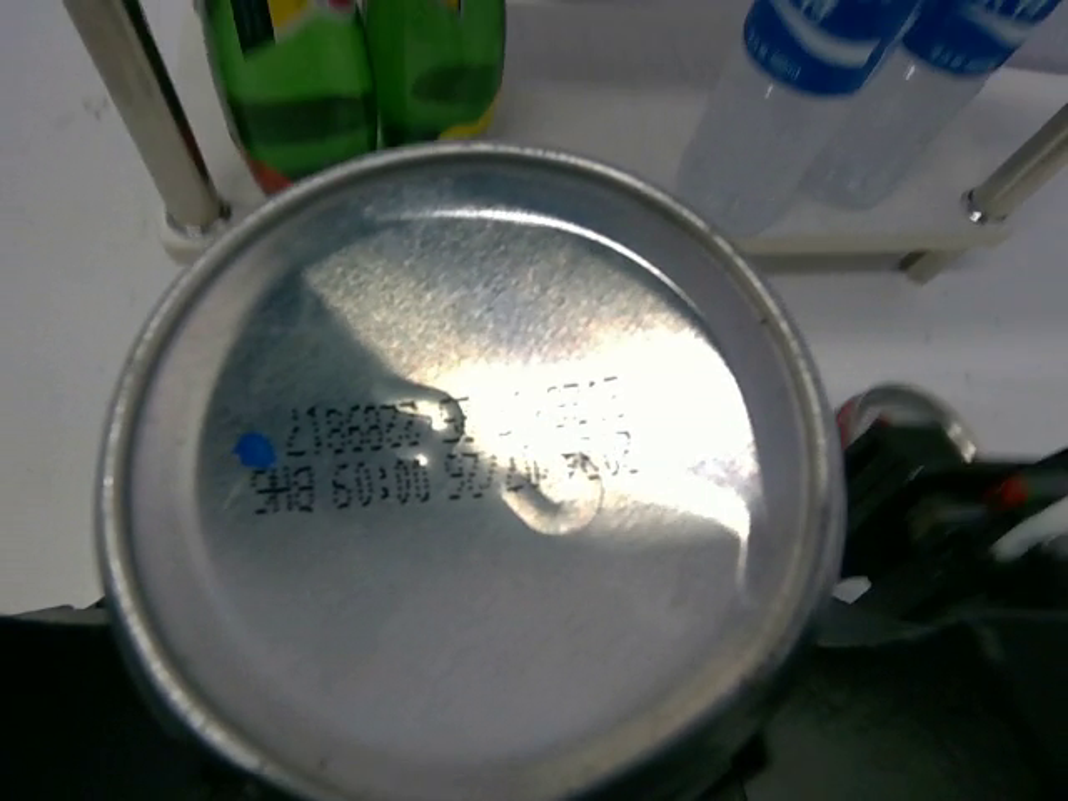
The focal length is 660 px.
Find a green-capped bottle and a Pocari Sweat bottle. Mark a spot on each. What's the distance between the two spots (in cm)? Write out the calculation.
Green-capped bottle: at (291, 65), depth ≈ 25.5 cm
Pocari Sweat bottle: at (806, 54), depth ≈ 26.8 cm
Gap across the image ≈ 20.9 cm
Depth gap = 26.8 − 25.5 = 1.3 cm
Total distance = √(gap across the image² + depth gap²) = √(20.9² + 1.3²) = 20.9 cm
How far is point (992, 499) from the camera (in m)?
0.156
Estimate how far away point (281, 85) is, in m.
0.261
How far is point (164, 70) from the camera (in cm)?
25.3
